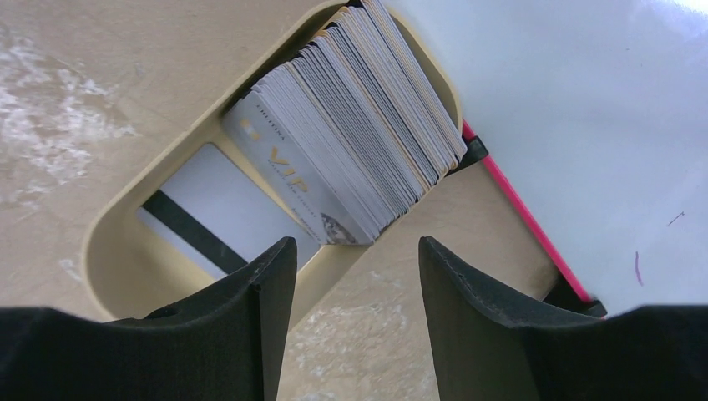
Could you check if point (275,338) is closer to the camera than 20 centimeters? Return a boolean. True
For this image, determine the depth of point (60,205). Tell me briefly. It's roughly 17.7 centimeters from the lens.
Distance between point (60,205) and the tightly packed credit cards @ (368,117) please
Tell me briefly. Looks like 15.8 centimeters.
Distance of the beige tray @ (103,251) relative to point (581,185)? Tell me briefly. Estimated: 25.4 centimeters.
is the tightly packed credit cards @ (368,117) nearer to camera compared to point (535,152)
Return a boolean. True
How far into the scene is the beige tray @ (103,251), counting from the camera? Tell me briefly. 16.2 centimeters.
